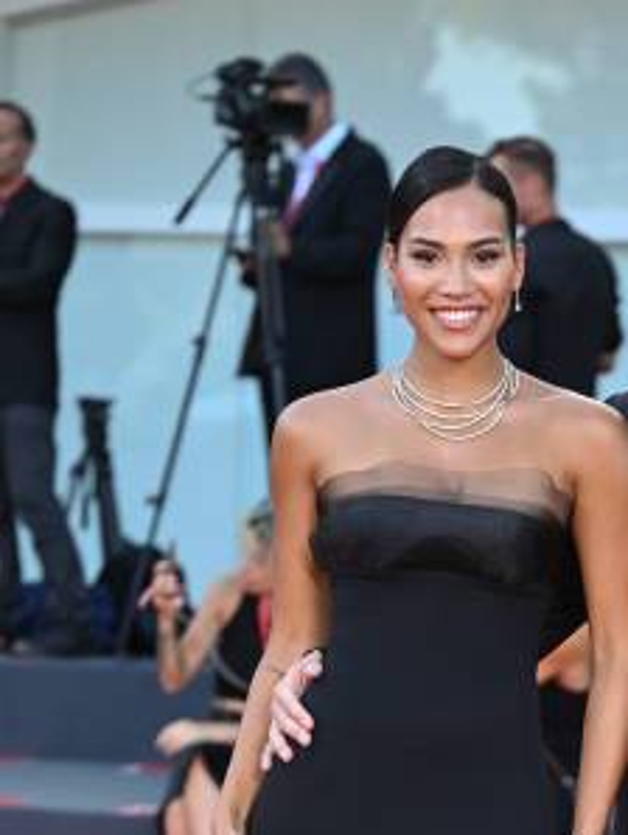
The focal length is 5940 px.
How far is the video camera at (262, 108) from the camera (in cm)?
1438.8
